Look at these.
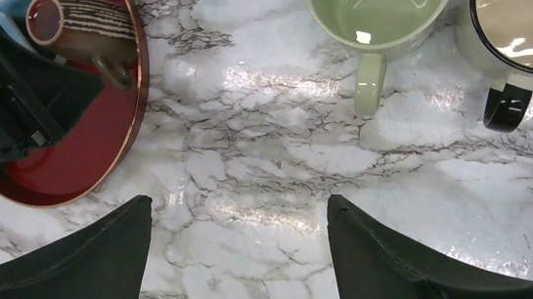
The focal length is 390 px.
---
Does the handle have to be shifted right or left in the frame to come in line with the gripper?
left
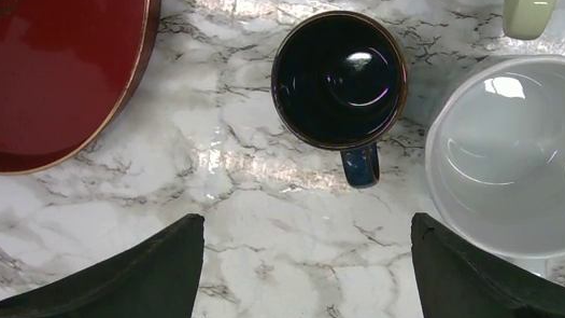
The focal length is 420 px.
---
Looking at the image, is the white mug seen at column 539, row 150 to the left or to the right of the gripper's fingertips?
right
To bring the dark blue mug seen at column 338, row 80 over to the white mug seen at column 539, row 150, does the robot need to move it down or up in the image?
down
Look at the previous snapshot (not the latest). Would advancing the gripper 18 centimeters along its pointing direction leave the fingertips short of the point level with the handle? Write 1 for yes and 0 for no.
0
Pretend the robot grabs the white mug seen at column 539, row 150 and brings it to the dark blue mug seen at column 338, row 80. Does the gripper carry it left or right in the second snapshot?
left
